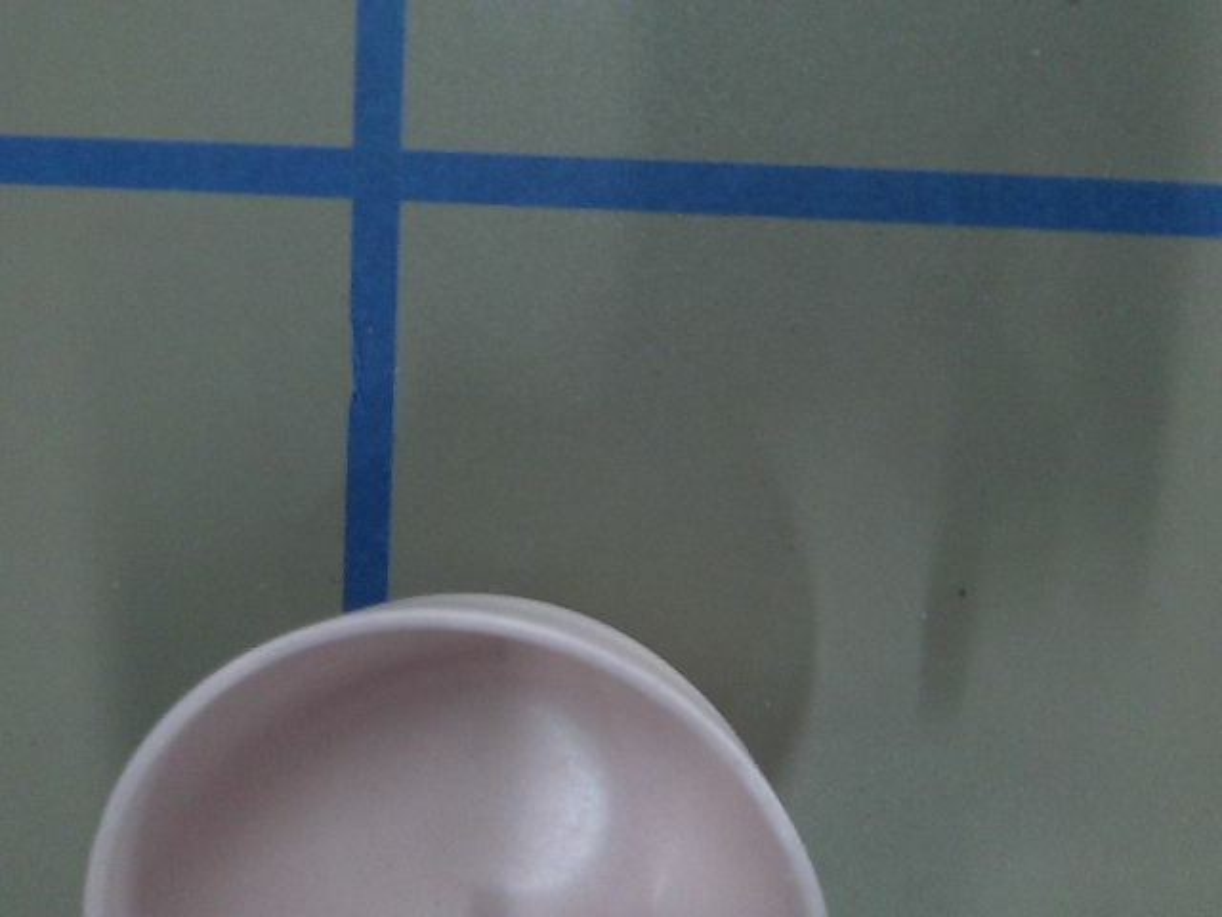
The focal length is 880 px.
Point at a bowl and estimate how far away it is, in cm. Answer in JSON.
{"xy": [449, 767], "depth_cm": 19.5}
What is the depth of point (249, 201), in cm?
18.6
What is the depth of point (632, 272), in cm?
18.3
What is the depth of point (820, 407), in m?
0.184
